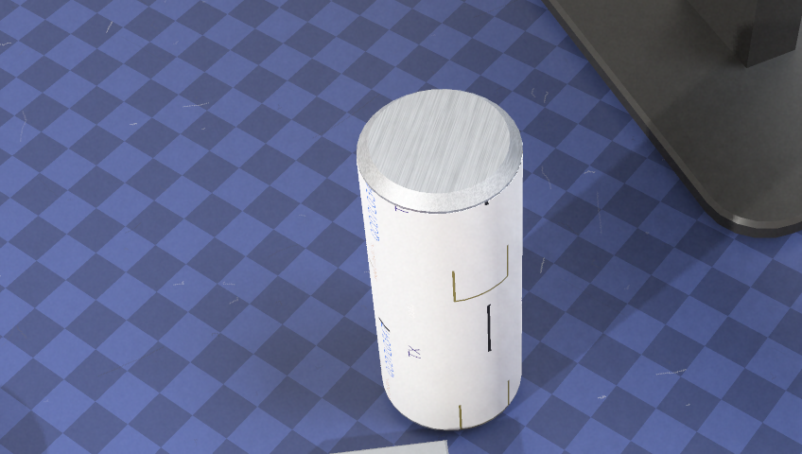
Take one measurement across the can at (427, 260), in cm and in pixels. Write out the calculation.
Actual size ≈ 5.1 cm
Edge pixels: (368, 260), (521, 260)
Size in the image = 521 − 368 = 153 px
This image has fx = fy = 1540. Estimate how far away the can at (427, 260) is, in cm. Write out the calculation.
Depth = focal length × actual size ÷ size in the image = 1540 × 5.1 ÷ 153 = 51.3 cm
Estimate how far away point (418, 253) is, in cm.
49.3
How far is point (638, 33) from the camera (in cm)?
69.2
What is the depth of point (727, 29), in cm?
67.8
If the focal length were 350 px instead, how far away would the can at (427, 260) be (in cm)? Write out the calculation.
Depth = focal length × actual size ÷ size in the image = 350 × 5.1 ÷ 153 = 11.7 cm
